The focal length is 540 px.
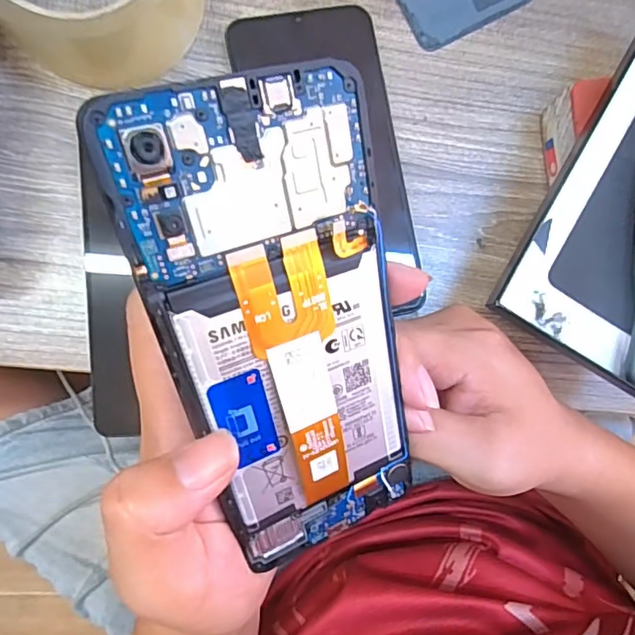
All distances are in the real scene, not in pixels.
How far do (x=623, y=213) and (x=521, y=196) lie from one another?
5.9 centimetres

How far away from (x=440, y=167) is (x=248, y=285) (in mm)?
185

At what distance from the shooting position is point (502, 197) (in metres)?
0.306

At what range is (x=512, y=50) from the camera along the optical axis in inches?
12.13

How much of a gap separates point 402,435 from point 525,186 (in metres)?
0.178

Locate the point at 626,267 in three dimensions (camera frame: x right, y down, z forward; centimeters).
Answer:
(15.6, -2.5, 25.9)

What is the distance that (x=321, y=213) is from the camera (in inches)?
6.48

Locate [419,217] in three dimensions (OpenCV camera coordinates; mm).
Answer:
(58, -55, 304)

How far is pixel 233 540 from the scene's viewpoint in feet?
0.619

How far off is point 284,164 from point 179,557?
0.402 ft

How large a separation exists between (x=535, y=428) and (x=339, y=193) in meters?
0.137

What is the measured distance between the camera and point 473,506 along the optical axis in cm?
39.3

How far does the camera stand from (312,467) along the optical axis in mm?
190

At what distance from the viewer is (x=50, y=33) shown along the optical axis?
10.73 inches

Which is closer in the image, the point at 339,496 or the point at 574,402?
the point at 339,496

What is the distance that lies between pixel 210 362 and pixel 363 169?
0.074 m

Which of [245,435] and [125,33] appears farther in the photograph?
[125,33]

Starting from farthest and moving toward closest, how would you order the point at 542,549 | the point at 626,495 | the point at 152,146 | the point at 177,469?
the point at 542,549 → the point at 626,495 → the point at 177,469 → the point at 152,146

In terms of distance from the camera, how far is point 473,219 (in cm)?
30.4

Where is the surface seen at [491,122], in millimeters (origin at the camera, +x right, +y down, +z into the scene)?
(99, -109, 306)

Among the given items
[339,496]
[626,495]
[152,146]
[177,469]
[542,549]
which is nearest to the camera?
[152,146]

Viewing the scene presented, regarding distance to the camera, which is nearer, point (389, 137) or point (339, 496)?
point (339, 496)

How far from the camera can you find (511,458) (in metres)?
0.210
